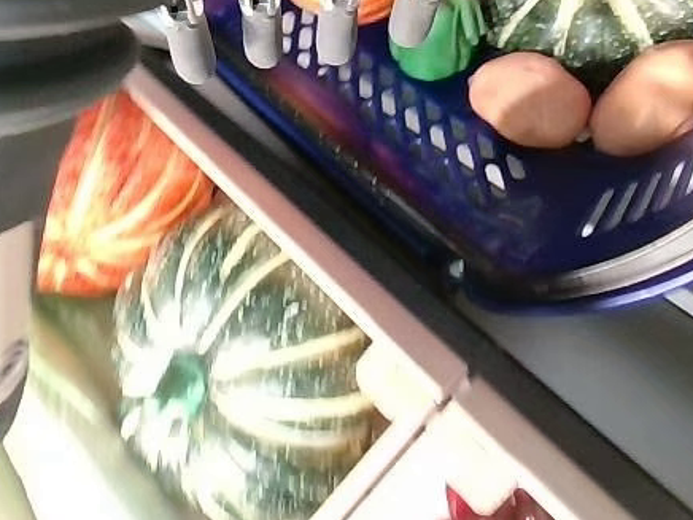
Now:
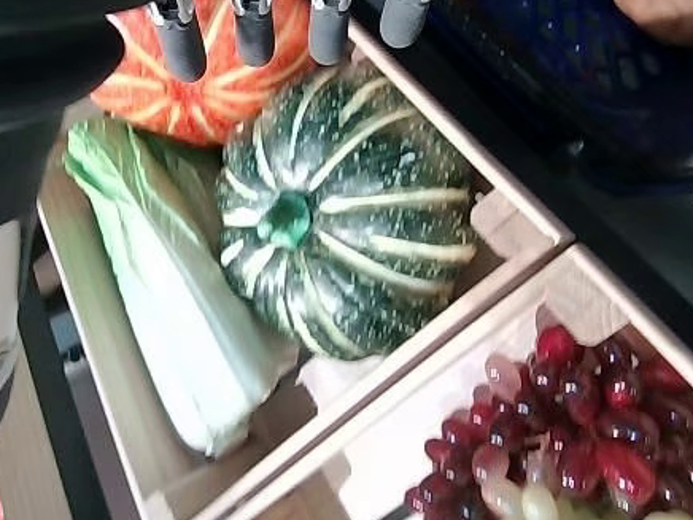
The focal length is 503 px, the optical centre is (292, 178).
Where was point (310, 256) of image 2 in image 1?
[208, 429]
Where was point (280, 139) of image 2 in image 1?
[165, 297]
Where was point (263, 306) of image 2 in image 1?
[169, 483]
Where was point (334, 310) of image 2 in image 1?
[239, 488]
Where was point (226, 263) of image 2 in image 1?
[126, 436]
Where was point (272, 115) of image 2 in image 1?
[155, 271]
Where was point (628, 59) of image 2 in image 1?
[494, 165]
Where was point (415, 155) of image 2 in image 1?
[299, 305]
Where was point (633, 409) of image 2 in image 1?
out of view
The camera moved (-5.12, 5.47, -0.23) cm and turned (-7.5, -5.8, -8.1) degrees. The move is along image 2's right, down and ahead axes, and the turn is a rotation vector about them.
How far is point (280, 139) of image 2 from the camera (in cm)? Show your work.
In image 1: (165, 297)
Lens distortion: small
Without the rotation = (165, 297) rotated by (7.5, 5.8, 8.1) degrees = (210, 213)
Disparity in y = 213 − 139 = 74 px
Pixels from centre = 213 − 178 = 35 px
Depth = (focal length × move down − pixels from centre × move ahead) ÷ disparity = (503 × 5.47 − 35 × (-0.23)) ÷ 74 = (2751.41 − (-8.05)) ÷ 74 = 2759.46 ÷ 74 = 37.3 cm
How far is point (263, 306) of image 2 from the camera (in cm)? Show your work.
In image 1: (169, 483)
Lens distortion: small
Without the rotation = (169, 483) rotated by (7.5, 5.8, 8.1) degrees = (194, 379)
Disparity in y = 379 − 306 = 73 px
Pixels from centre = 379 − 178 = 201 px
Depth = (focal length × move down − pixels from centre × move ahead) ÷ disparity = (503 × 5.47 − 201 × (-0.23)) ÷ 73 = (2751.41 − (-46.23)) ÷ 73 = 2797.64 ÷ 73 = 38.3 cm
